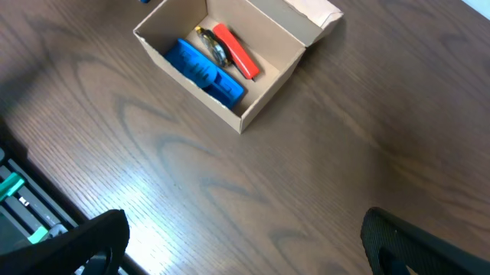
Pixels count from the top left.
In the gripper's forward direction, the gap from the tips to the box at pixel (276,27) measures 0.299 m.
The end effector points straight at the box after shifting 0.044 m to the right and 0.067 m up.
